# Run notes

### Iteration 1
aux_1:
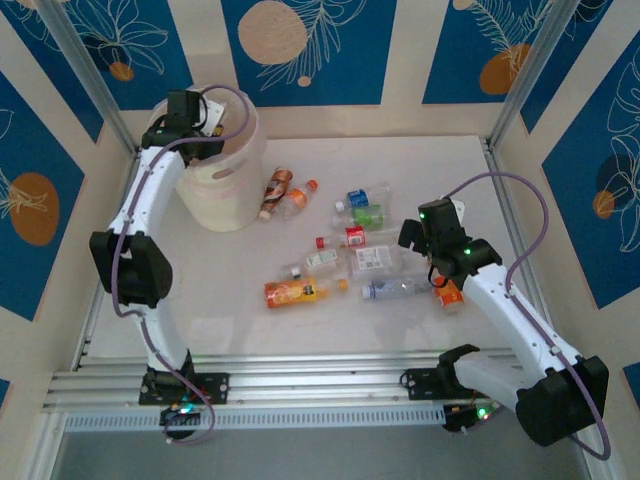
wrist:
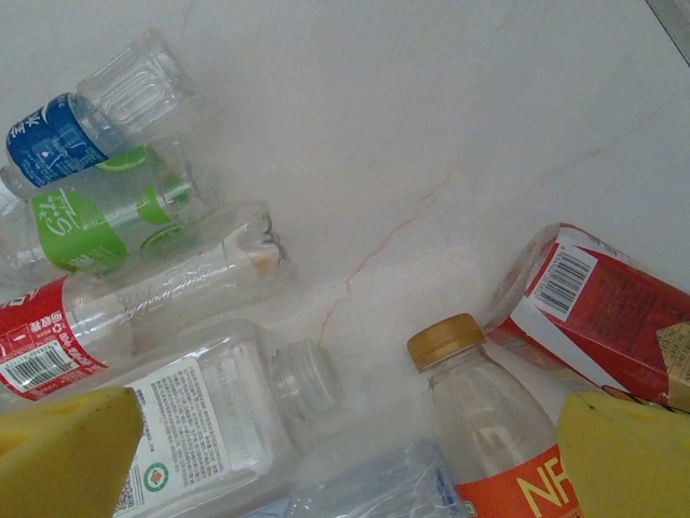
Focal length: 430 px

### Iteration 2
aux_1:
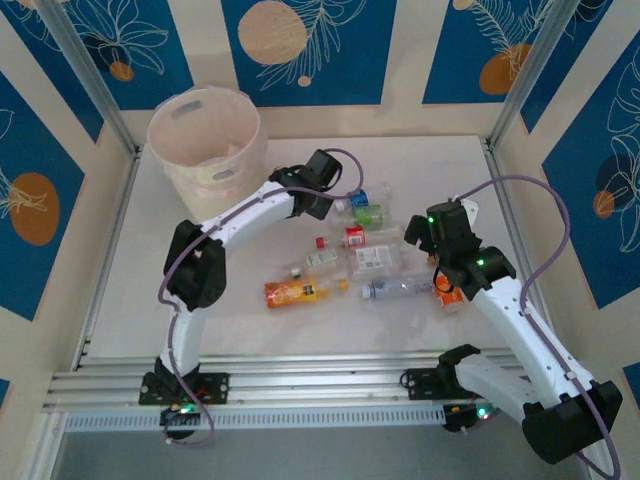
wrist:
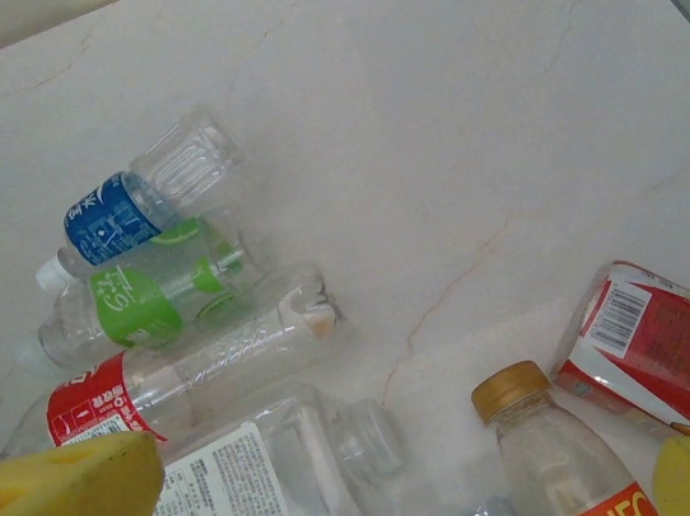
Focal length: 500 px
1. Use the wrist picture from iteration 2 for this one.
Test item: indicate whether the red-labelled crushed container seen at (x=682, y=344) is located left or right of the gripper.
right
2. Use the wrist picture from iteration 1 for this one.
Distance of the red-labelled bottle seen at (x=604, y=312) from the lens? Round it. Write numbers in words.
nineteen centimetres
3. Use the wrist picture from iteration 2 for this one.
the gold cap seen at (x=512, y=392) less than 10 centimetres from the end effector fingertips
nope
